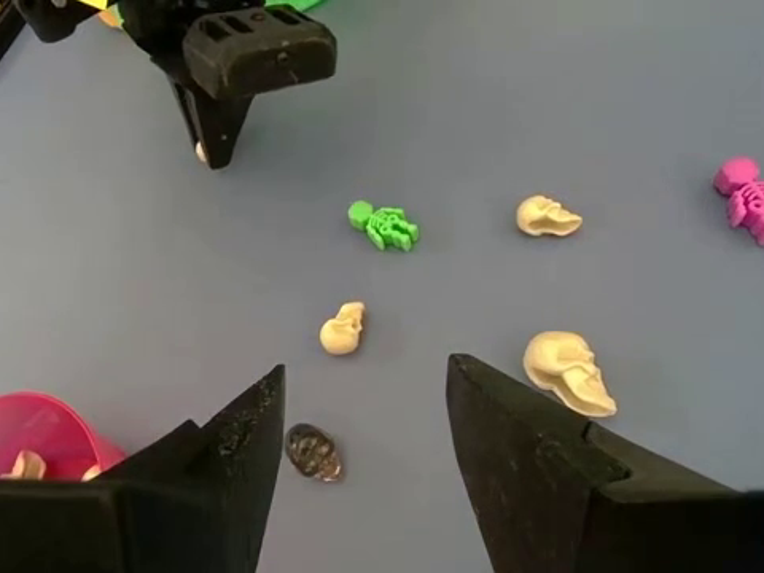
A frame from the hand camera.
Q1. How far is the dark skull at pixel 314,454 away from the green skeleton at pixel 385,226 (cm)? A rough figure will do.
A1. About 10 cm.

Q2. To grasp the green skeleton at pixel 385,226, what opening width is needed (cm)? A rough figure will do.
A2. About 2 cm.

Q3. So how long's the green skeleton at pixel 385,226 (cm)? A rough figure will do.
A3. About 3 cm.

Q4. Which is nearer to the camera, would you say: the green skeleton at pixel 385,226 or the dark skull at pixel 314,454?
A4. The dark skull.

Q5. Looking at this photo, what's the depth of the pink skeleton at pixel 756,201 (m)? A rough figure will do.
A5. About 0.19 m.

